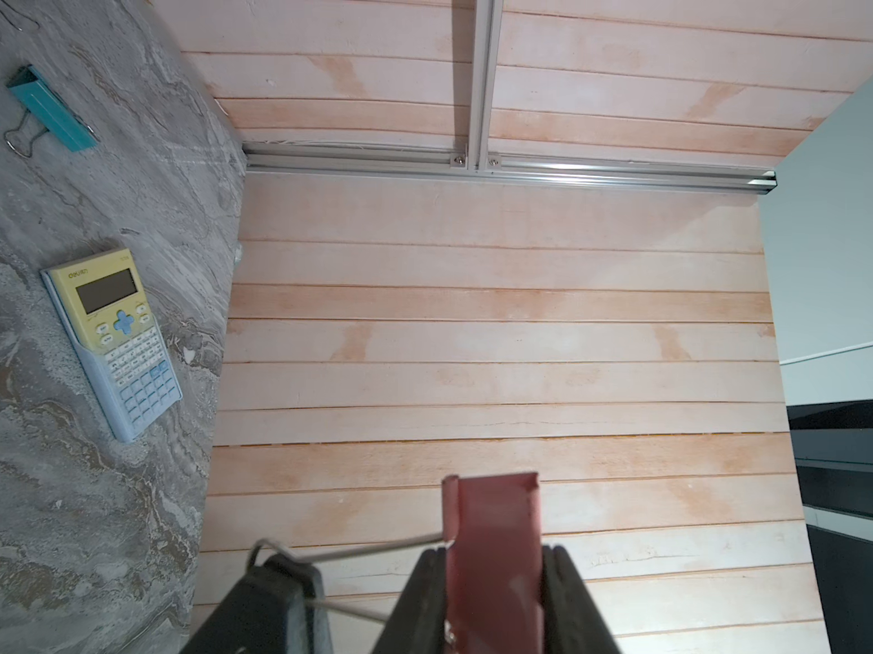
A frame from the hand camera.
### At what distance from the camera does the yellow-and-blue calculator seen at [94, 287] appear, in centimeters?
Estimated at 33 cm.

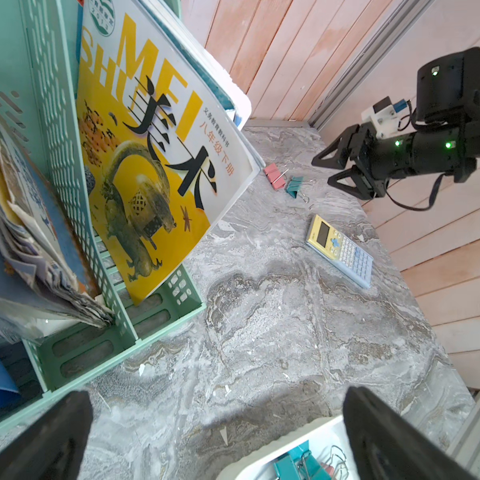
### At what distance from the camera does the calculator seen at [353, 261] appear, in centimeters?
Estimated at 56 cm.

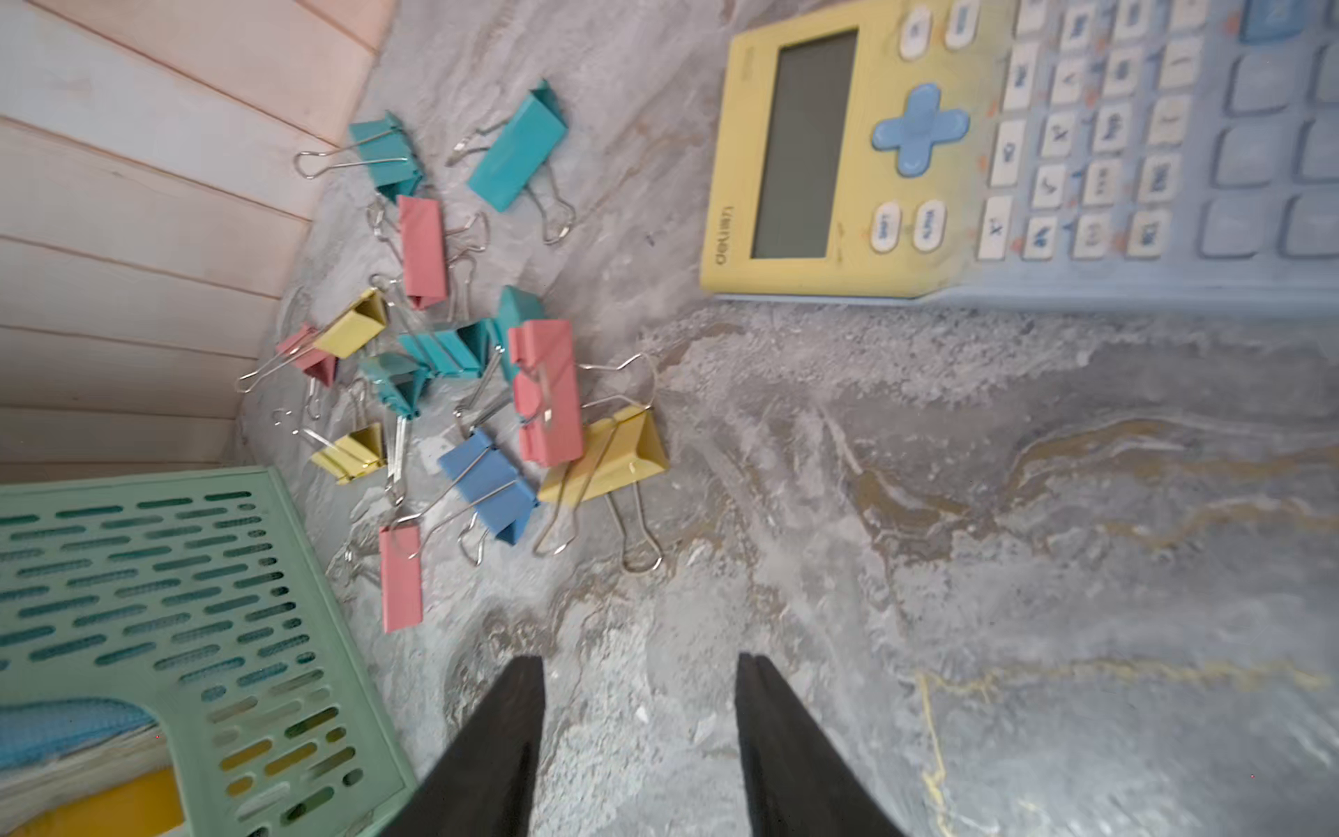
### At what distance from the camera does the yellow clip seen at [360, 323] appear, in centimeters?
Estimated at 28 cm.

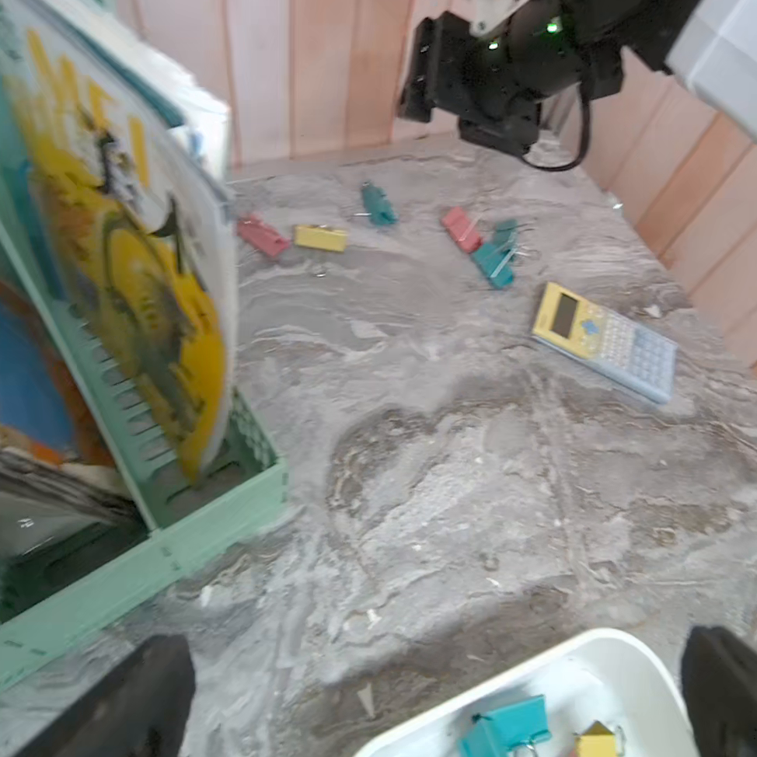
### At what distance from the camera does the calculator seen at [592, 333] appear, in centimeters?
Estimated at 57 cm.

